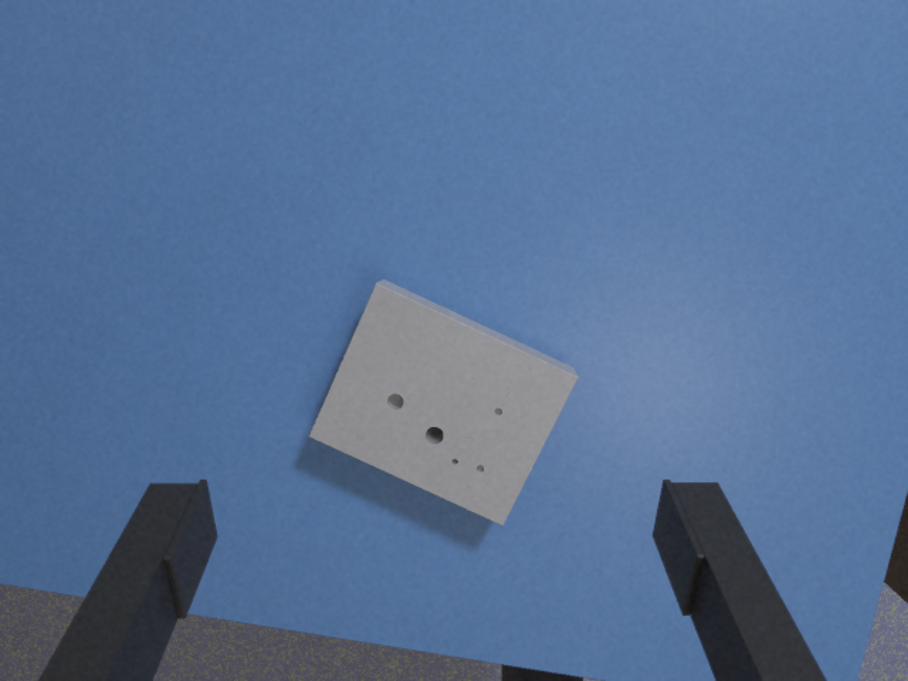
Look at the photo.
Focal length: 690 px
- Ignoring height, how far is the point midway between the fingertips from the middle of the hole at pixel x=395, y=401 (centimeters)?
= 8
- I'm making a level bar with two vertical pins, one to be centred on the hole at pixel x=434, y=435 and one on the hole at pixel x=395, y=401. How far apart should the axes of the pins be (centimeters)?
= 3
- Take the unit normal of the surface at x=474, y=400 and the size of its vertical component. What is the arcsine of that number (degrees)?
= 90
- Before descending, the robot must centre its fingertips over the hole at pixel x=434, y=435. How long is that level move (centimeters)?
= 8
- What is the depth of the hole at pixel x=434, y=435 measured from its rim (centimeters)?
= 2
